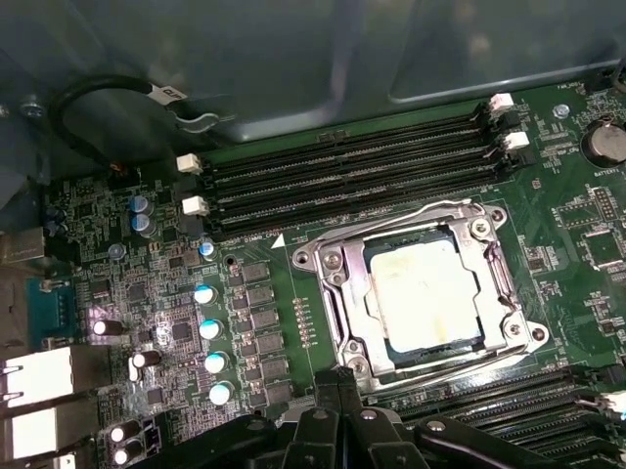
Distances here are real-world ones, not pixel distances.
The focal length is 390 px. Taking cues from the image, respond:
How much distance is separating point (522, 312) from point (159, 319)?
16.1 cm

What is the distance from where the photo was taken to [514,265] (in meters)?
0.178

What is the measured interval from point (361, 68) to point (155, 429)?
167mm

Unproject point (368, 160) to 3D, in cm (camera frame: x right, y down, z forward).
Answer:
(2.7, -3.7, 18.7)

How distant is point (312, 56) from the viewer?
0.148 m

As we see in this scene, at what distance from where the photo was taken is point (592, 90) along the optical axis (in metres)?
0.201

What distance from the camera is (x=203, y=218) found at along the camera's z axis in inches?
6.46

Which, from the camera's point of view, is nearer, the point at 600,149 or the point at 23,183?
the point at 23,183

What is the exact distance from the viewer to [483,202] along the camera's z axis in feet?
0.606

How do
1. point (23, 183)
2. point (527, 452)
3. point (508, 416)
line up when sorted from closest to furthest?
point (527, 452) → point (23, 183) → point (508, 416)

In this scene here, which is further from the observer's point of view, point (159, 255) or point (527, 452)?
point (159, 255)

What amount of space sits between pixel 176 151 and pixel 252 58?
0.216ft

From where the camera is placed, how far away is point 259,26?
12.9cm

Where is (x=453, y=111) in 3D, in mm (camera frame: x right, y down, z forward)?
(72, -64, 196)

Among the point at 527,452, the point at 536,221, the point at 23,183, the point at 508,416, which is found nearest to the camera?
the point at 527,452

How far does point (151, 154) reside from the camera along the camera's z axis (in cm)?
18.4

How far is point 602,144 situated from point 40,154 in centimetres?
24.7

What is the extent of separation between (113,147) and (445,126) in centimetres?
15.5

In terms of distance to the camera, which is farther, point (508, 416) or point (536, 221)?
point (536, 221)

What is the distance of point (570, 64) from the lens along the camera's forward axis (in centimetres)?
19.2

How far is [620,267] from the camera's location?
17.8 cm

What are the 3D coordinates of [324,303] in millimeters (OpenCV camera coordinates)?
(6, 28, 170)

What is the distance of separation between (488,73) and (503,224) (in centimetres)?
7.2
